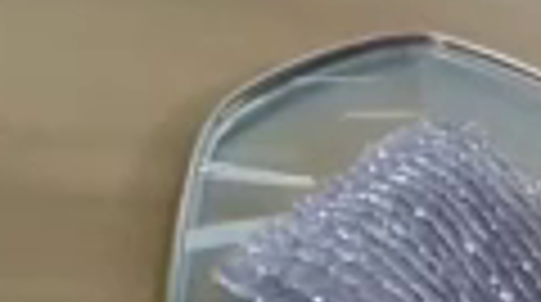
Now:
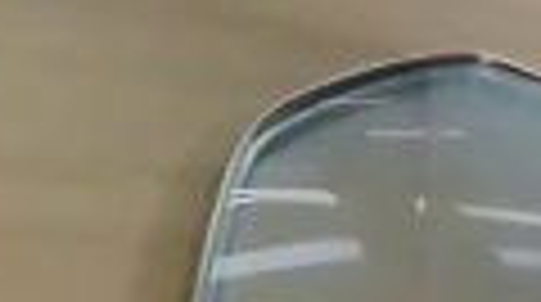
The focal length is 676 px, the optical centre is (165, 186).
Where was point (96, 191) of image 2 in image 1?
[85, 160]
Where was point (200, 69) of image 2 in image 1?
[186, 52]
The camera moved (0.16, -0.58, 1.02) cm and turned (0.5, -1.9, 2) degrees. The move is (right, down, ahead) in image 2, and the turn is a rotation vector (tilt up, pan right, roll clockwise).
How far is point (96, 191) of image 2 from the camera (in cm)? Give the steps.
Match in image 1: (85, 160)
Lens distortion: small
Corrected for the turn = (85, 160) rotated by (-0.5, 1.9, -2) degrees = (107, 168)
Shift in y = 168 - 191 = -23 px
Pixels from centre = 168 - 186 = -18 px
Depth = (focal length * move down - pixels from centre * move ahead) / shift = (676 * (-0.58) - (-18) * 1.02) / (-23) = (-392.08 - (-18.36)) / (-23) = -373.72 / (-23) = 16.2 cm
